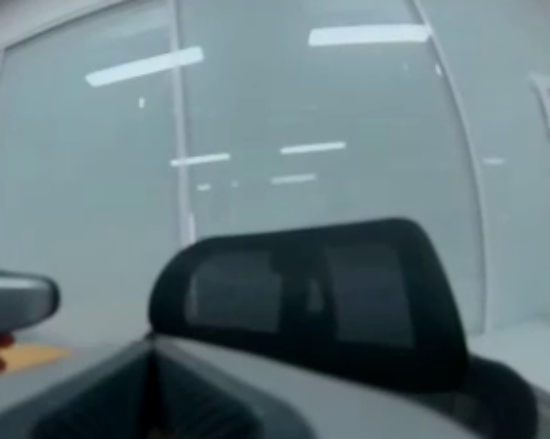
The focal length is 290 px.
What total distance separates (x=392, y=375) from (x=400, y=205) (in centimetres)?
87.4

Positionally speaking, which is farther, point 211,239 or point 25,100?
point 25,100

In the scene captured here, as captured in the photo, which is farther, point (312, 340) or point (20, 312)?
point (312, 340)

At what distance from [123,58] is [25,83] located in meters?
0.567

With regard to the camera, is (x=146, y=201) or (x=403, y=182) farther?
(x=403, y=182)

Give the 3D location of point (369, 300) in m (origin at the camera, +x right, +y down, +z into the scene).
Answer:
(0.097, 0.080, 0.305)

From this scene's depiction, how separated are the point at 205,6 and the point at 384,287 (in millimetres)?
1319

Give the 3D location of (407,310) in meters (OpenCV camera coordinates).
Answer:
(0.122, 0.079, 0.269)

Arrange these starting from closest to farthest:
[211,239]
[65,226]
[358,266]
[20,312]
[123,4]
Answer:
[20,312]
[358,266]
[211,239]
[65,226]
[123,4]

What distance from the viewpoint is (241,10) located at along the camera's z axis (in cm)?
109.5

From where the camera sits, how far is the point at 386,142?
3.560 ft

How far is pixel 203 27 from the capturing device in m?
1.068

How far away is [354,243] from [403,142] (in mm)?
898

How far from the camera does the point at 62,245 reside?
908mm

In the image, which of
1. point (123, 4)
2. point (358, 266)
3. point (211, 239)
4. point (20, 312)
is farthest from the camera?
point (123, 4)

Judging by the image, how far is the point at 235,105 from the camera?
104.2 cm

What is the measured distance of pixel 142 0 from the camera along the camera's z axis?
1.054 meters

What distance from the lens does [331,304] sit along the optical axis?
336mm

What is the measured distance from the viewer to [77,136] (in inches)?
37.70

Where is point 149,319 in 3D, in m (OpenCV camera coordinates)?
(-0.156, 0.138, 0.350)

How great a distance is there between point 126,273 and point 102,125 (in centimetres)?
61.5

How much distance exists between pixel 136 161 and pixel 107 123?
0.736 ft

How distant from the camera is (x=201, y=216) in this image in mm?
980
